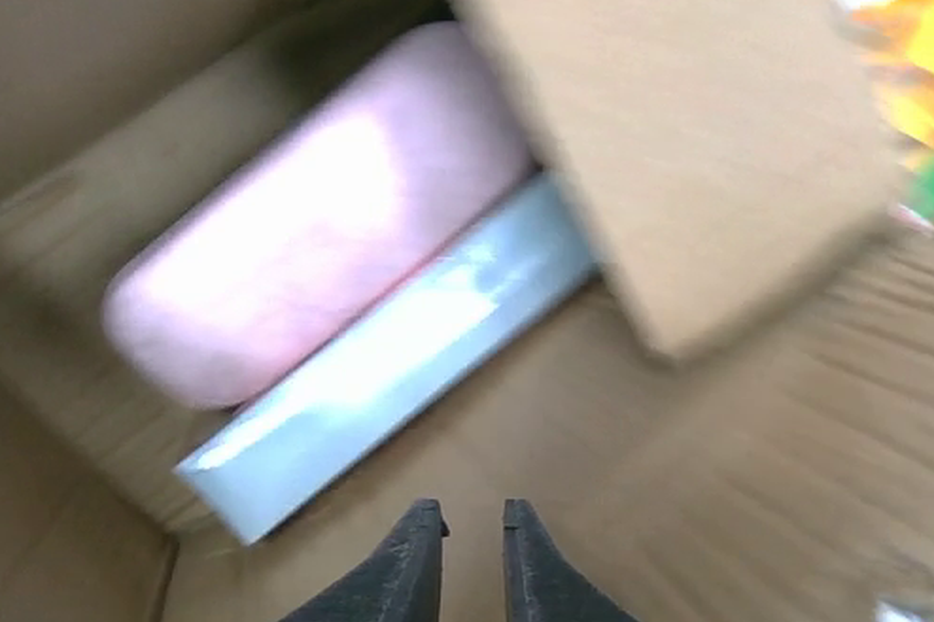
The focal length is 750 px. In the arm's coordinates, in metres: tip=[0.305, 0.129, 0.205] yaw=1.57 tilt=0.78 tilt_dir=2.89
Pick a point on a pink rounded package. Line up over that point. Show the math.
Pink rounded package: at (403, 159)
Spot straight below the gripper: (407, 438)
Error right in the picture ≈ -0.001 m
Error up in the picture ≈ 0.090 m
Picture right, in the arm's axes = (cos(yaw), sin(yaw)) = (cos(1.57), sin(1.57)) = (0.001, 1.000)
Picture up, in the arm's axes = (-sin(yaw), cos(yaw)) = (-1.000, 0.001)
Move = error right × picture right + error up × picture up = -0.001 × (0.001, 1.000) + 0.090 × (-1.000, 0.001) = (-0.090, -0.001) m
New position = tip + move = (0.305, 0.129) + (-0.090, -0.001) = (0.215, 0.128) m
Distance to move = √((-0.090)² + (-0.001)²) = 0.090 m
Lined up before moving (within 0.02 m)? 0.090 ≥ 0.02, so no
